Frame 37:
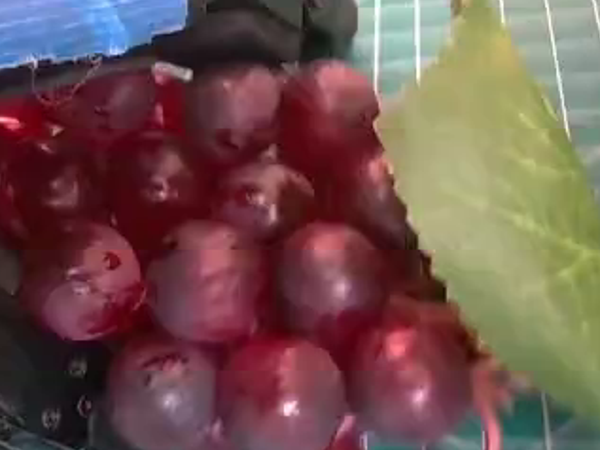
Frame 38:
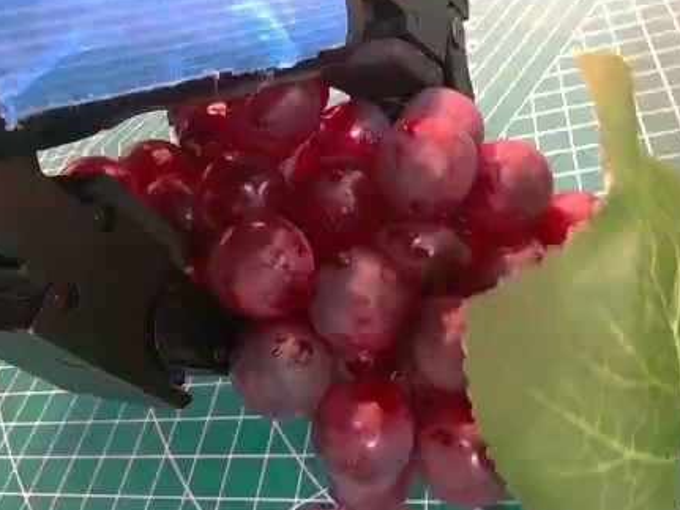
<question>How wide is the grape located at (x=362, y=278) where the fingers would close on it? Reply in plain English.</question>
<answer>Just about 17 mm.</answer>
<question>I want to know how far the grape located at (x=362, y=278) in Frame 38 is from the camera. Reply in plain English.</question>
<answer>109 mm, roughly.</answer>
